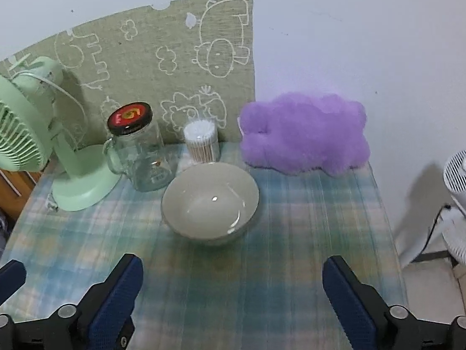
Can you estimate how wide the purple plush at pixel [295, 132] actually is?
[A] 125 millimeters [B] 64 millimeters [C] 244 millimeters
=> [A]
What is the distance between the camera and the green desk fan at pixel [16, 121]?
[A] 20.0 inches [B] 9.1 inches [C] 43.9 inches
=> [B]
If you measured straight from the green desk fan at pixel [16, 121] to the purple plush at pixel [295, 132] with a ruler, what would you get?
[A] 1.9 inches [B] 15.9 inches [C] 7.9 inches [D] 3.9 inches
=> [B]
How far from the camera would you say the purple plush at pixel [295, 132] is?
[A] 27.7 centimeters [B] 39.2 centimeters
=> [B]
